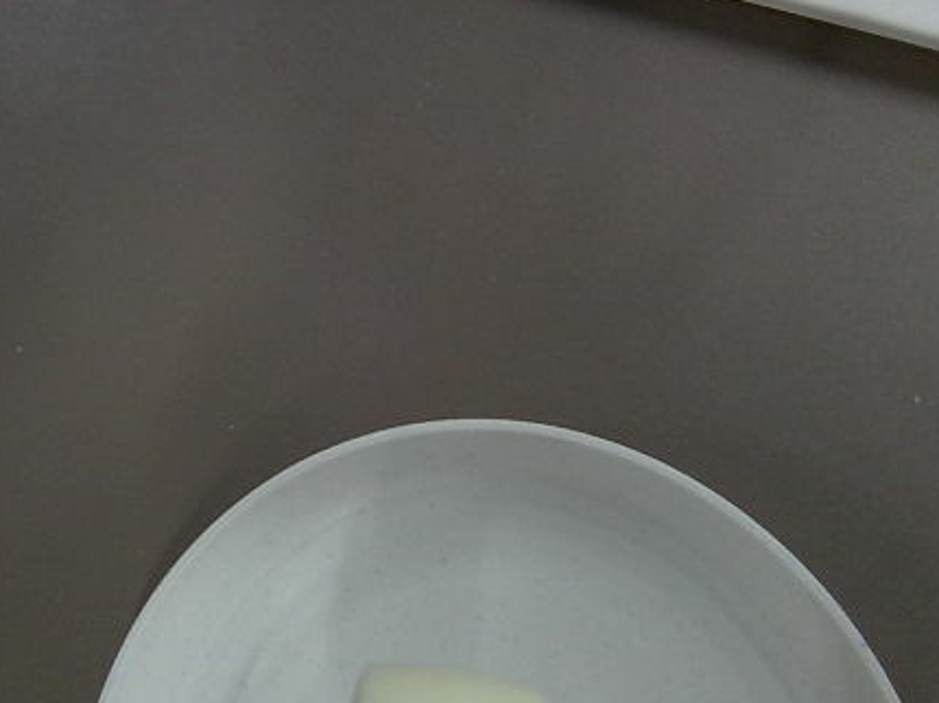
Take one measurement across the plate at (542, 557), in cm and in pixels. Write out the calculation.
Real span ≈ 17.3 cm
Edge pixels: (129, 634), (857, 634)
Span in the image = 857 - 129 = 728 px
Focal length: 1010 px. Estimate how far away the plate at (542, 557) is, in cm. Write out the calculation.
Depth = focal length * real span / span in the image = 1010 * 17.3 / 728 = 24.0 cm
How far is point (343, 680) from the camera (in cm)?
26.7
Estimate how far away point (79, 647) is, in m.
0.291
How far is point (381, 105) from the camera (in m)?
0.321
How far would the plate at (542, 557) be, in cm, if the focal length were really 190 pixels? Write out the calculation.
Depth = focal length * real span / span in the image = 190 * 17.3 / 728 = 4.5 cm
